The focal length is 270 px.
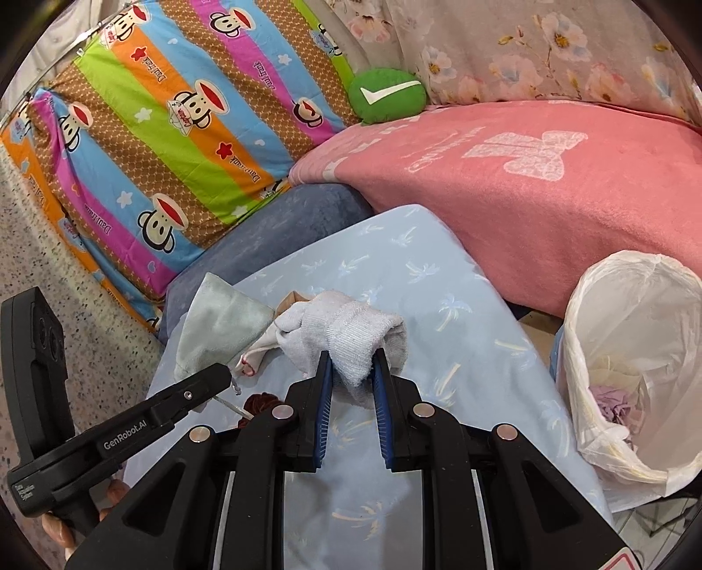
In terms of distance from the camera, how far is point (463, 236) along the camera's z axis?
0.479 m

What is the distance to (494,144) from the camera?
17.30 inches

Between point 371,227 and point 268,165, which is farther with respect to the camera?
point 268,165

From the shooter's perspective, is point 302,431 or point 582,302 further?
point 582,302

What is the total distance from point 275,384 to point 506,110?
0.925 metres

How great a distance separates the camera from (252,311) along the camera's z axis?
0.580ft

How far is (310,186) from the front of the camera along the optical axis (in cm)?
92.8

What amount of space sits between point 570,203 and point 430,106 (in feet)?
3.473

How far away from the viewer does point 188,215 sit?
85.2cm

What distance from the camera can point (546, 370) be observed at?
0.614 ft

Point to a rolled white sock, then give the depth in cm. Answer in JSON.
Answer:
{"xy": [351, 333], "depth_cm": 11.6}

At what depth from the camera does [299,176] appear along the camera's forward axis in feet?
3.280

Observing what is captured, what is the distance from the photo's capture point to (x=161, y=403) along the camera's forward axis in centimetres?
9.9

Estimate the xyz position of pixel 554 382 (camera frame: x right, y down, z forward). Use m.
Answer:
(0.173, 0.076, 0.177)

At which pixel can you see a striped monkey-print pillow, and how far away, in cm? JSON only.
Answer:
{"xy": [167, 132], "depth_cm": 66.0}

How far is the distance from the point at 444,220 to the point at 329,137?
84.3 cm

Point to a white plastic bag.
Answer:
(636, 373)

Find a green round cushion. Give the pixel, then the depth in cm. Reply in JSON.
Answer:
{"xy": [388, 99], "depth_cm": 96.6}

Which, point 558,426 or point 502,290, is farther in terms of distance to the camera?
point 502,290

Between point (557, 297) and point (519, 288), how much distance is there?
78 mm

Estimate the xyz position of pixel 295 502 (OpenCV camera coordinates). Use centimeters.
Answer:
(-5.3, 19.2, 19.3)
